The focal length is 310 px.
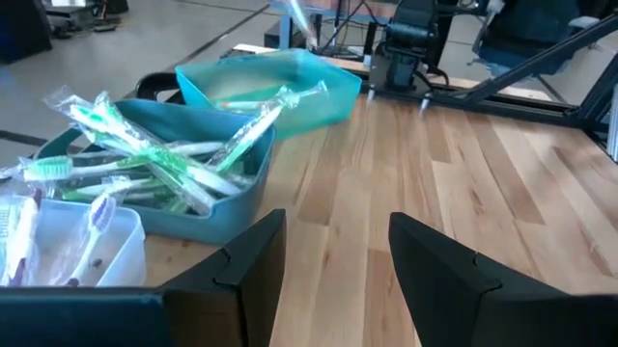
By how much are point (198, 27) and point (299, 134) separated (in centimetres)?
396.4

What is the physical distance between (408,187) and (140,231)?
31.8cm

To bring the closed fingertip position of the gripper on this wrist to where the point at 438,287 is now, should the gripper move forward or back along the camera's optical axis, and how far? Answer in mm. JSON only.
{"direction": "back", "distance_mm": 35}

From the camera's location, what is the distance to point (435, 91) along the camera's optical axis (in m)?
0.635

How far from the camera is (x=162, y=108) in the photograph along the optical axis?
1.214 ft

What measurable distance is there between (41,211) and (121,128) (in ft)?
0.331

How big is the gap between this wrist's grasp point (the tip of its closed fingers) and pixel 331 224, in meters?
0.248

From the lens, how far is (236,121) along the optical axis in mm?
369

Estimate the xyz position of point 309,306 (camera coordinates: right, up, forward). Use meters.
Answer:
(-0.001, -0.115, 0.275)

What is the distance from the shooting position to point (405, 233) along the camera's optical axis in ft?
0.301

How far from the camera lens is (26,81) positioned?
2365mm

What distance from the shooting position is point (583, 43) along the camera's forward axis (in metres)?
0.527

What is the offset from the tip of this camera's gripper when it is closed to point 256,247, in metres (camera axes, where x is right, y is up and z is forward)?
(-0.024, 0.002, -0.033)

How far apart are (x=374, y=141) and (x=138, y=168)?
0.339 metres

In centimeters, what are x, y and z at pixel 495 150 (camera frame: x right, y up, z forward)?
(30.7, 4.2, 51.5)

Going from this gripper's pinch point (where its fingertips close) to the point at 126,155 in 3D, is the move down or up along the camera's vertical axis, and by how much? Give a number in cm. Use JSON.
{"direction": "up", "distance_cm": 3.9}

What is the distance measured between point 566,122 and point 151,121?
0.735m

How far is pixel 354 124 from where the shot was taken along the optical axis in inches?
21.19

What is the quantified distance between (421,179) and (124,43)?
143.79 inches

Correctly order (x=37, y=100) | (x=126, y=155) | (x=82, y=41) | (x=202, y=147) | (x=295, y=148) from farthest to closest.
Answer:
(x=82, y=41)
(x=37, y=100)
(x=295, y=148)
(x=202, y=147)
(x=126, y=155)

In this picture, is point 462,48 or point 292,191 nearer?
point 292,191

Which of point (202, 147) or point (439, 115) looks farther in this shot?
point (439, 115)

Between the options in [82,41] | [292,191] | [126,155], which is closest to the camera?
[126,155]

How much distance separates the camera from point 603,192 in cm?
45.2

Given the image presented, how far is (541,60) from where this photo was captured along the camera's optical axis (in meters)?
0.557

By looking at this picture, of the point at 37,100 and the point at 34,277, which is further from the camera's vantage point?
the point at 37,100

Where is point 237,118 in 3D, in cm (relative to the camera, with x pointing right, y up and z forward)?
(-8.7, 6.8, 36.7)
